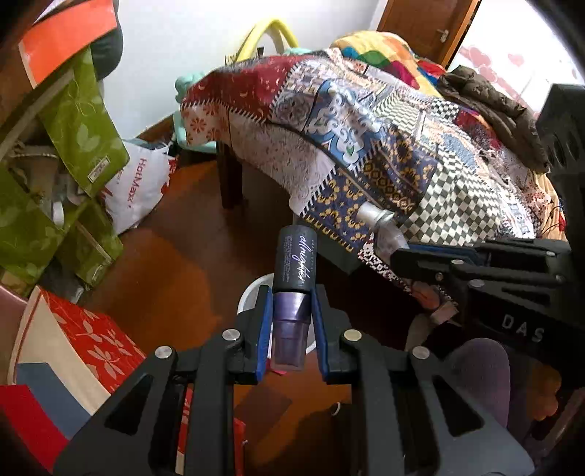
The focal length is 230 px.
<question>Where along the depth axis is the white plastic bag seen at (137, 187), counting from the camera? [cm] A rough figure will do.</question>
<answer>59 centimetres</answer>
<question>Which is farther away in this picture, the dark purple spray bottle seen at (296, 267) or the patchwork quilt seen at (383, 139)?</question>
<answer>the patchwork quilt</answer>
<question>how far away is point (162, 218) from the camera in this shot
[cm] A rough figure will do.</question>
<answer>69 centimetres</answer>
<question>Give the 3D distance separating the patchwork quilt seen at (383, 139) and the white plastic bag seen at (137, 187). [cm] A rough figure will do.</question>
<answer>70 centimetres</answer>
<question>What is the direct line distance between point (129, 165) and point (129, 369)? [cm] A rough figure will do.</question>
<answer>57 centimetres</answer>
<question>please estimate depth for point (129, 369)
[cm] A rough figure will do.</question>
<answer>30 centimetres</answer>
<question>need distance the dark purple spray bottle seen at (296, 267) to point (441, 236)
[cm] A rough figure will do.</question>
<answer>33 centimetres</answer>
